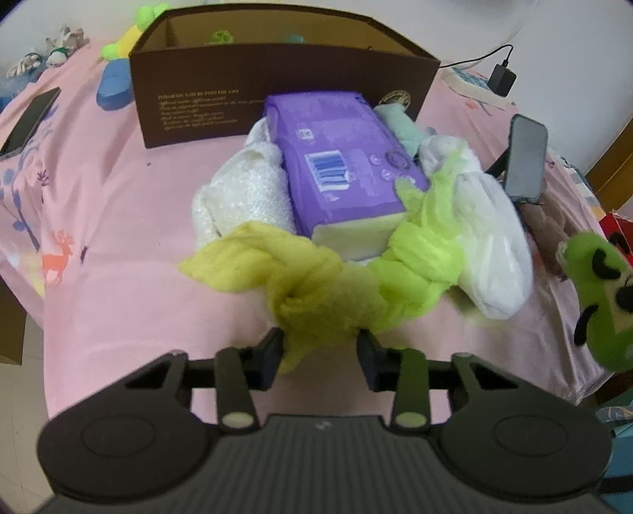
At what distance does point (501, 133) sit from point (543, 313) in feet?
1.223

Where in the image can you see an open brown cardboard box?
(276, 91)

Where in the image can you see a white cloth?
(491, 237)

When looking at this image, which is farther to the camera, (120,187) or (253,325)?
(120,187)

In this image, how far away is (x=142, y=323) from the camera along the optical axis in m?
0.166

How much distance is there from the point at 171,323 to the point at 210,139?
19.1 centimetres

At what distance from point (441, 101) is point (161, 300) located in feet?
1.706

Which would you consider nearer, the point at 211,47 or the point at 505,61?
the point at 211,47

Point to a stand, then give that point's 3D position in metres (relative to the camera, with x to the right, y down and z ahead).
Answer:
(526, 157), at (0.195, -0.102, 0.225)

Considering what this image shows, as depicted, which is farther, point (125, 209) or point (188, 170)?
point (188, 170)

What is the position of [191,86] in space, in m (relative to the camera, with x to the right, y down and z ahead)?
(-0.117, -0.153, 0.203)

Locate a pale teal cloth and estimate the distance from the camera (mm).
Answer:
(397, 124), 234 mm

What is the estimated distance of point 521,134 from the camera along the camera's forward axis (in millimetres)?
212

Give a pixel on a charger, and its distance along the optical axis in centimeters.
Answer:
(503, 77), 45.0 centimeters

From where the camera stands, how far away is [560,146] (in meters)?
0.897

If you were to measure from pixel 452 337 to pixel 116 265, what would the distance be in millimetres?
262

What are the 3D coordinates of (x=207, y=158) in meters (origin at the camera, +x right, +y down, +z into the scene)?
(-0.111, -0.099, 0.251)

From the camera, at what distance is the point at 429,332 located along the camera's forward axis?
20.7 cm

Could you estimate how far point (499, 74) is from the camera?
0.458 m

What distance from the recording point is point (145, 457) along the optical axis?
0.128ft

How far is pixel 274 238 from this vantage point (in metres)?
0.140

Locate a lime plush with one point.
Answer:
(126,38)

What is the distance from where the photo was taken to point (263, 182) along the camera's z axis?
17.4cm
